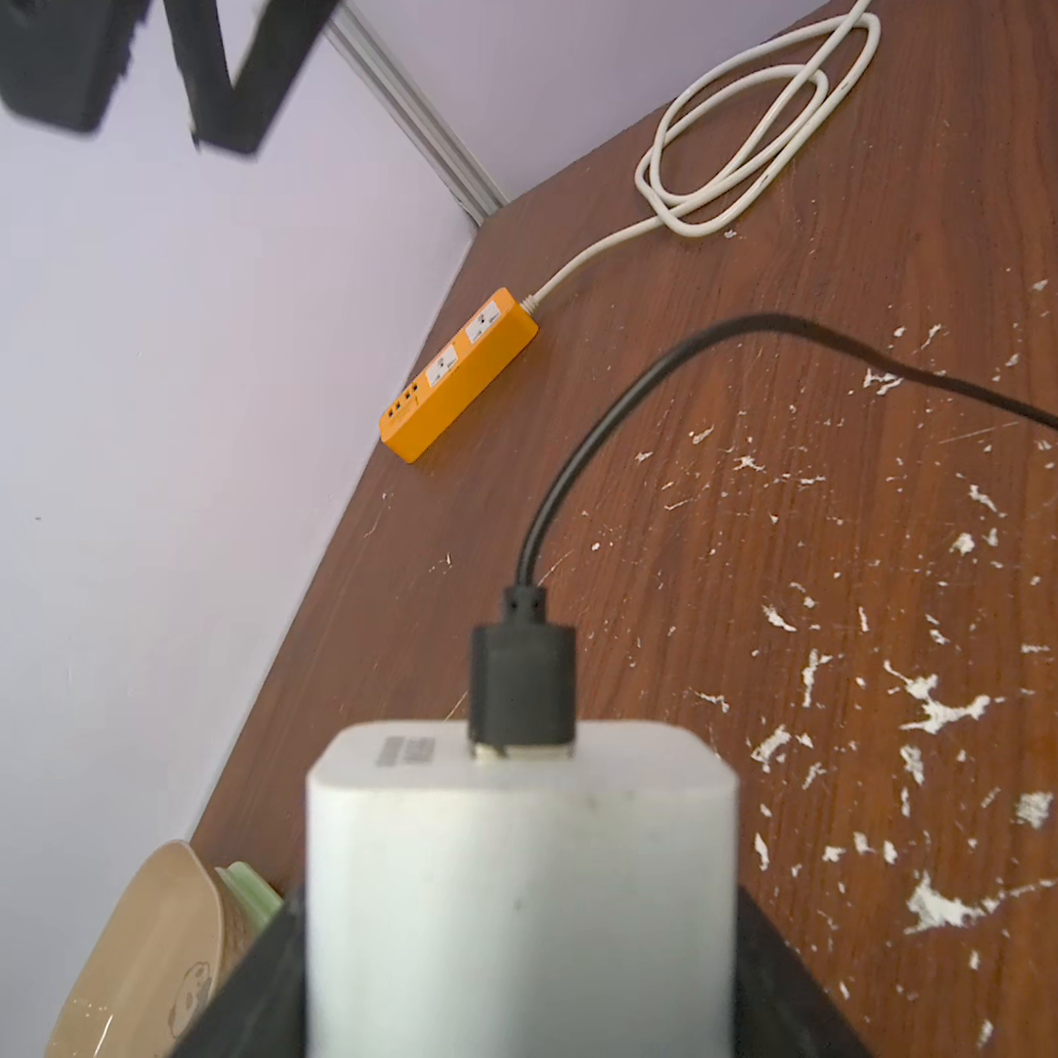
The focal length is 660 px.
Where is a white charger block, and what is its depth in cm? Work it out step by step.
Location: (523, 892)
Edge pixels: (309, 889), (734, 889)
Size in the image = 734 - 309 = 425 px
Actual size ~ 4.3 cm
Distance from the camera = focal length * actual size / size in the image = 660 * 4.3 / 425 = 6.7 cm
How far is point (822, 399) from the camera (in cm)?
31.7
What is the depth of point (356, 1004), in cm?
6.5
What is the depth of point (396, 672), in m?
0.443
